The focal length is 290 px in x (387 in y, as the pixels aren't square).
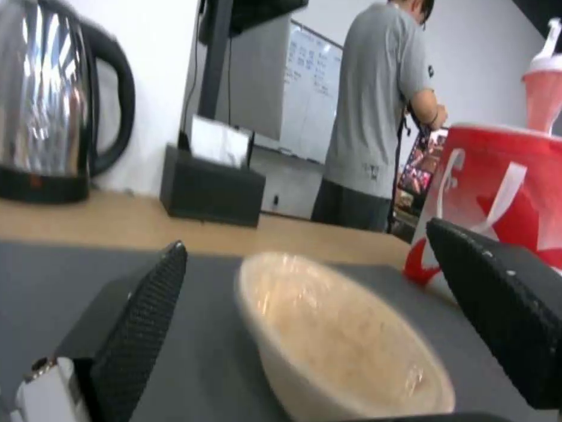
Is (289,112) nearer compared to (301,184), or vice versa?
(289,112)

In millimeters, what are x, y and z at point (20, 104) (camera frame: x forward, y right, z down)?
(396, -359, -111)

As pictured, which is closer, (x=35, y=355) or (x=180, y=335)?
(x=35, y=355)

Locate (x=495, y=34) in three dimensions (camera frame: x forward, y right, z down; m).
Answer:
(3.972, 2.927, -1.812)

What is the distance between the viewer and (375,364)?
0.823 feet

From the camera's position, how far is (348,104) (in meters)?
1.304

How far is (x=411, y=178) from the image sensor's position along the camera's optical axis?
72.24 inches

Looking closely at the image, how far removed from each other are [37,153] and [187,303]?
0.293 metres

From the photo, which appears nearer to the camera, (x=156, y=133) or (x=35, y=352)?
(x=35, y=352)

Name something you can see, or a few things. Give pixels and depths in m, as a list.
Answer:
- bowl (335, 343): 0.275 m

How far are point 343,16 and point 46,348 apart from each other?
10.200 feet

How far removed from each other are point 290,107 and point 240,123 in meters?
0.935

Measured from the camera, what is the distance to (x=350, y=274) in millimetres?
589

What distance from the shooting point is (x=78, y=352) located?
2.68 inches

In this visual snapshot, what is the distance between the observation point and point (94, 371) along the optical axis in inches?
2.62

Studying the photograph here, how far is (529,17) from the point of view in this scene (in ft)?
14.048

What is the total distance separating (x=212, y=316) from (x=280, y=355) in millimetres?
158

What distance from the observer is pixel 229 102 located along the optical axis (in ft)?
5.851
